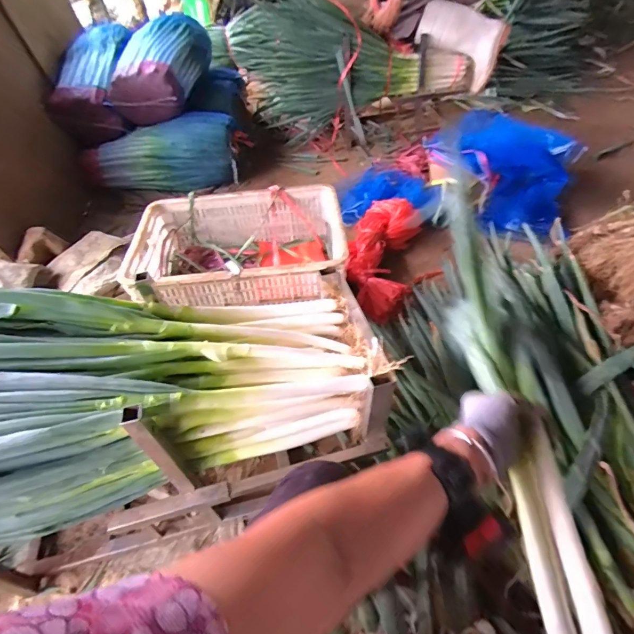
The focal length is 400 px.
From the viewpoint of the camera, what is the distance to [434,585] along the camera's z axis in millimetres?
651

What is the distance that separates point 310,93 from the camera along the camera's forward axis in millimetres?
1717

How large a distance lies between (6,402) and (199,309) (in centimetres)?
32.4

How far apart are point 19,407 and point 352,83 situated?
1644 mm

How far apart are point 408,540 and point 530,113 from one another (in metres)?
2.188

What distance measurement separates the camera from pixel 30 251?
1.165m

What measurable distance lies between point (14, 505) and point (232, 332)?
39.3 centimetres

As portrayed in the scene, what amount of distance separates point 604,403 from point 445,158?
3.059 feet

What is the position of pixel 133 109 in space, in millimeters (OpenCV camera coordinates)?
(-692, -784, 1482)

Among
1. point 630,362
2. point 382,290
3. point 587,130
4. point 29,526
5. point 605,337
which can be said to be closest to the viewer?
point 29,526

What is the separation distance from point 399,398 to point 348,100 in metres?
1.289

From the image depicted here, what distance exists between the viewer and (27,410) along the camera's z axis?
525mm

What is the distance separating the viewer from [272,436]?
0.694m

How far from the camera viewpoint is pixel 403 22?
1546mm

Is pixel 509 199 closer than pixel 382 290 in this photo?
No

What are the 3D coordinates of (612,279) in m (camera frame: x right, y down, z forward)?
(0.695, -0.088, 0.950)

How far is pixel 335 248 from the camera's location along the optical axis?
1.106m

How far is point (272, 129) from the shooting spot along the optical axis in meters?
1.975

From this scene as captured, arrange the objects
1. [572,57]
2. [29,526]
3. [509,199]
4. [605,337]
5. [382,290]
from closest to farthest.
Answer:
[29,526], [605,337], [382,290], [509,199], [572,57]

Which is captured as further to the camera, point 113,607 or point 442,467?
point 442,467

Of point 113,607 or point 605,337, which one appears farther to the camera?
point 605,337

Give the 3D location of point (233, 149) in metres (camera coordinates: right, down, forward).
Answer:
(-0.319, -0.637, 1.503)

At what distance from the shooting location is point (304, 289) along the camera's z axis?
93.7cm
